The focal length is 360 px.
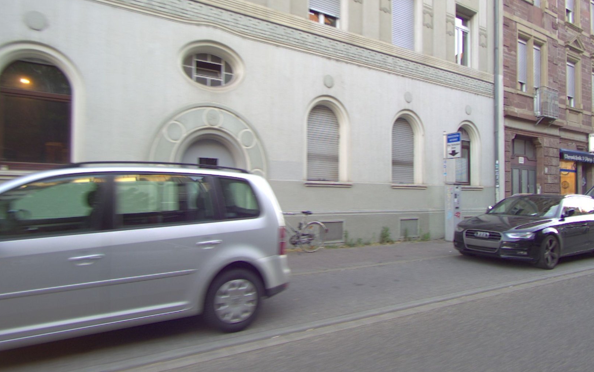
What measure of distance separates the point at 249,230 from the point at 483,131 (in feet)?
38.6

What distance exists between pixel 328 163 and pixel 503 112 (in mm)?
7785

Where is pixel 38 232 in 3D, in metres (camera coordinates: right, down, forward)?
(-2.04, 0.35, 2.78)

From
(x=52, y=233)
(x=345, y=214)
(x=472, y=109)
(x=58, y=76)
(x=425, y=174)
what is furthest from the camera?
(x=472, y=109)

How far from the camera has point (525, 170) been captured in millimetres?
14628

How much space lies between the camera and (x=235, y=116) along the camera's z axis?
793 cm

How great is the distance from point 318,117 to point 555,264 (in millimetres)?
5980

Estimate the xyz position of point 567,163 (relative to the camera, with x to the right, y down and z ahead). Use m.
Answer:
(12.06, -0.98, 16.50)

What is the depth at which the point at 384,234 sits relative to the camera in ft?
33.1

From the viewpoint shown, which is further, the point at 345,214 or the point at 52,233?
the point at 345,214

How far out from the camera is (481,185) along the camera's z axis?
12830mm

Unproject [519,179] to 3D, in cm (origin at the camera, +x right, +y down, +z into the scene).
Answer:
(874, -23, 1446)

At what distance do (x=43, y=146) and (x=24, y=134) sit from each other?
1.47 metres

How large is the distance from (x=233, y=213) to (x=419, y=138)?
8.83m

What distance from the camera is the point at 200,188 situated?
3.68m

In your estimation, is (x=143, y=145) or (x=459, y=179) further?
(x=459, y=179)

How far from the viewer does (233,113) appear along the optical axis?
7884 millimetres

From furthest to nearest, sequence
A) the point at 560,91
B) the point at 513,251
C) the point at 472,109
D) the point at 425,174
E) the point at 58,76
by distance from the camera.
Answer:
the point at 560,91, the point at 472,109, the point at 425,174, the point at 513,251, the point at 58,76

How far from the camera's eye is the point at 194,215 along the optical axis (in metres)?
3.55

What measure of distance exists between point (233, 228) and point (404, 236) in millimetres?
7879

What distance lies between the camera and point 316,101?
31.1 feet

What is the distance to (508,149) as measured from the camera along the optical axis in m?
14.0

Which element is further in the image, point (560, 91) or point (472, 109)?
point (560, 91)
